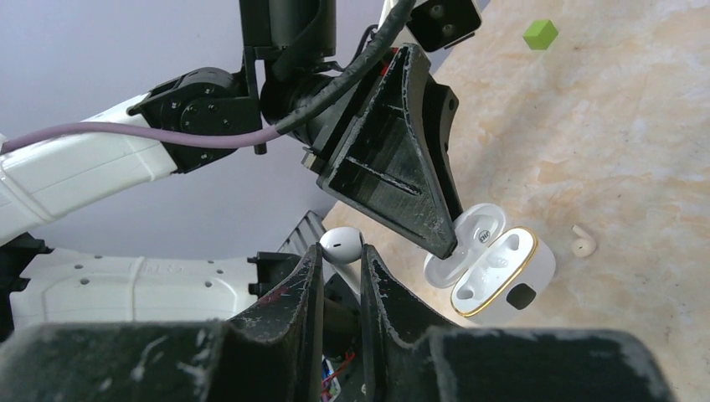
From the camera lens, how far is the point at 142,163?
10.51 inches

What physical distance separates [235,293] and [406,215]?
22.7 cm

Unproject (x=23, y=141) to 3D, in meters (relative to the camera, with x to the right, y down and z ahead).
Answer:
(-0.241, -0.045, 0.260)

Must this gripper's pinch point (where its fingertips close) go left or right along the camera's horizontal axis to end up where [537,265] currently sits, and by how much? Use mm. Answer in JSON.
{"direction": "right", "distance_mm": 90}

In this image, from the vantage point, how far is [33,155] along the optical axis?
0.819 ft

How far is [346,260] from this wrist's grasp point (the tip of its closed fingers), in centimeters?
0.8

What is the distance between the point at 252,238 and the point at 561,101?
54.6 centimetres

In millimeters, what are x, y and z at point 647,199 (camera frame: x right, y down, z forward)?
(234, -3, 286)

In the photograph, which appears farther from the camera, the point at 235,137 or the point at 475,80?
the point at 475,80

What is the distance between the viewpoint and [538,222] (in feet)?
1.14

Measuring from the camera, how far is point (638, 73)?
34.7cm

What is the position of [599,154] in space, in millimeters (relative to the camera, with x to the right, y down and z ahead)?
(228, -46, 336)

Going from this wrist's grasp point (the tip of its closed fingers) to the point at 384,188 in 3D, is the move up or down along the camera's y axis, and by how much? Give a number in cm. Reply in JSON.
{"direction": "up", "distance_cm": 2.9}

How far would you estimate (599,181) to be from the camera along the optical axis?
0.32 metres

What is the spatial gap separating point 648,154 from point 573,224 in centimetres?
8.3

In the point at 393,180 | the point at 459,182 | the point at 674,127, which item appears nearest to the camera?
the point at 393,180

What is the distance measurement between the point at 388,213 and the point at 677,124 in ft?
0.91

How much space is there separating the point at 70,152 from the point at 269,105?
0.14 metres

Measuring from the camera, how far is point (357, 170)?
216mm

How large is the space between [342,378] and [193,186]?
399 millimetres

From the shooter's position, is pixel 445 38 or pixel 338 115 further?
pixel 445 38

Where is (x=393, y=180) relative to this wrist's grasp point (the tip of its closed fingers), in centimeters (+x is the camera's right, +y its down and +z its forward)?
(2.5, -3.3, 5.3)

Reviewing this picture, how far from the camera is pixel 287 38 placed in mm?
249

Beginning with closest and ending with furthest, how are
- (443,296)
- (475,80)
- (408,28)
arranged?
(408,28) < (443,296) < (475,80)

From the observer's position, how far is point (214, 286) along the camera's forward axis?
350 millimetres

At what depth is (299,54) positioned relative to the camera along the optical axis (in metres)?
0.25

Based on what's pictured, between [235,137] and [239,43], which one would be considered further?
[239,43]
